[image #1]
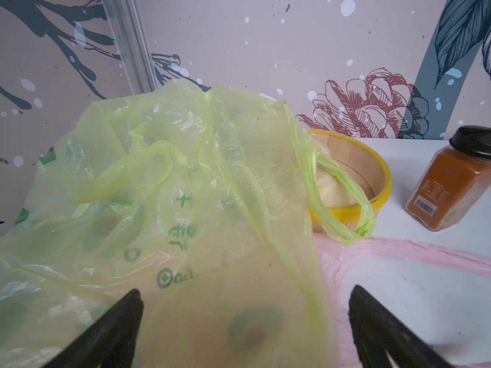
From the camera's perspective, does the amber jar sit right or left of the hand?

Right.

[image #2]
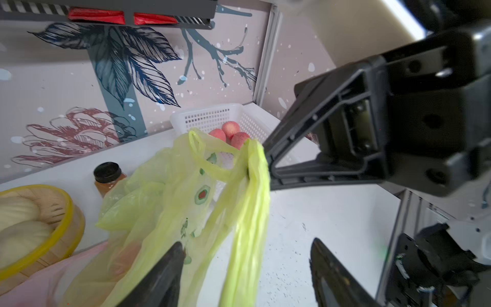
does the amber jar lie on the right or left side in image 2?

Left.

